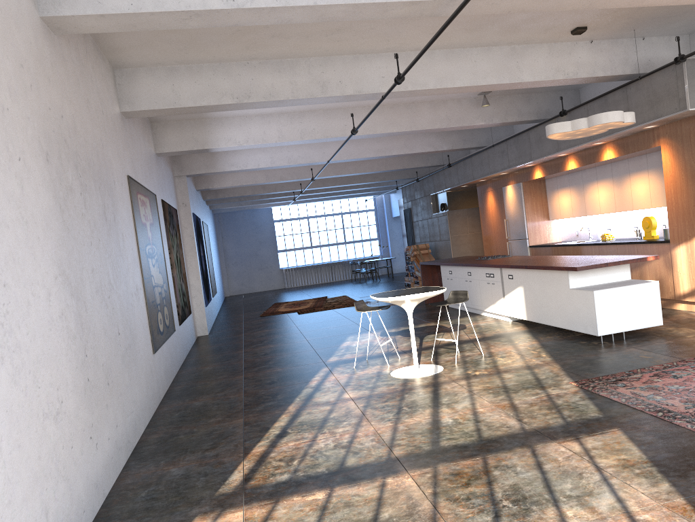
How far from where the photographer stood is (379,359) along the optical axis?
808cm

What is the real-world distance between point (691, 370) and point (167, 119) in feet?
27.5

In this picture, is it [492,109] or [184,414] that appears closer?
[184,414]

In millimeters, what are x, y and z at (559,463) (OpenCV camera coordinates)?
(1214, 1232, 3907)

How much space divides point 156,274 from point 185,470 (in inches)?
162

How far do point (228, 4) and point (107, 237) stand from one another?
2.37 metres

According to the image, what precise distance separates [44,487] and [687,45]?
9.46 meters

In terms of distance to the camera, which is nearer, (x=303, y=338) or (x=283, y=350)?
(x=283, y=350)

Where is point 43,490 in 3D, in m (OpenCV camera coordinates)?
(-1.74, 1.14, 3.17)

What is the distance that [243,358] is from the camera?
9.47m

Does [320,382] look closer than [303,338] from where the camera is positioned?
Yes

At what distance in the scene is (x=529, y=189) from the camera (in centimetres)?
1317

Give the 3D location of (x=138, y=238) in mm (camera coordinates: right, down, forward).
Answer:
(-2790, -419, 7155)

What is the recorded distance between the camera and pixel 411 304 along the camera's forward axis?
22.6ft

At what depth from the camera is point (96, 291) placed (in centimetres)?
483

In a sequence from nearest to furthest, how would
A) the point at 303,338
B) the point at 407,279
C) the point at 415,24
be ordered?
the point at 415,24, the point at 303,338, the point at 407,279

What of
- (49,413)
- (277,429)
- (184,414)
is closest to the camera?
(49,413)

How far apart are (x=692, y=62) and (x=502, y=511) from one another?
6.59 m

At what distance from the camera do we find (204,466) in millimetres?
4709

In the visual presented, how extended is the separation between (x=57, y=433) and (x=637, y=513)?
128 inches

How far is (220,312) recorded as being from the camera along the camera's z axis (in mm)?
18081

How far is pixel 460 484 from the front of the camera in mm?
3785

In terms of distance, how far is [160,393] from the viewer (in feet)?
23.8
